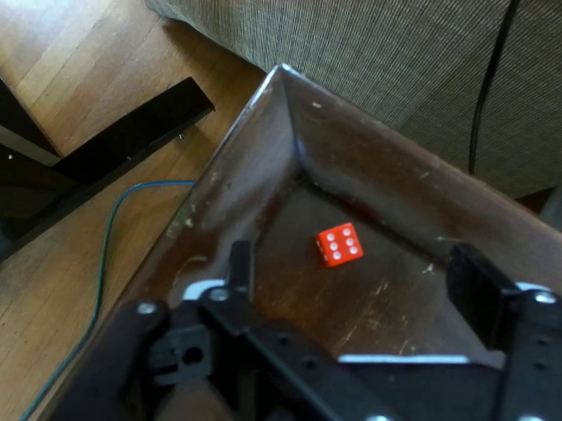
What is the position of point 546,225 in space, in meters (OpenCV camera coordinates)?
(0.101, 0.006, 0.166)

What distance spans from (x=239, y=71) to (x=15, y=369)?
0.73 meters

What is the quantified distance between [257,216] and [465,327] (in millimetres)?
105

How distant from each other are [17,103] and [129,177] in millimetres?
229

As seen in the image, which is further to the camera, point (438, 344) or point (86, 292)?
point (86, 292)

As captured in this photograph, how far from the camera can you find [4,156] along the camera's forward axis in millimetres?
503

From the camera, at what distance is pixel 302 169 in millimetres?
191

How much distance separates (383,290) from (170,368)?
0.11 meters

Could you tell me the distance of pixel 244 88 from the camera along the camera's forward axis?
0.89m

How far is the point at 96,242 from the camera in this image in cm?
83.1

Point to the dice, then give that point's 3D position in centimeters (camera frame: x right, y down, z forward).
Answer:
(339, 246), at (2.5, 1.5, 18.5)

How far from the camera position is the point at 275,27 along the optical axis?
2.165 ft

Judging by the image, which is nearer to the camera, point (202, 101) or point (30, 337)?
point (202, 101)

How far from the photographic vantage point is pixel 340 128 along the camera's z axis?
0.17 meters

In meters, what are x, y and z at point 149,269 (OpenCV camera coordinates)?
(-0.049, 0.022, 0.160)

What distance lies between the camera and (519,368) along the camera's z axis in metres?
0.09

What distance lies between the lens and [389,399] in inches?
3.13
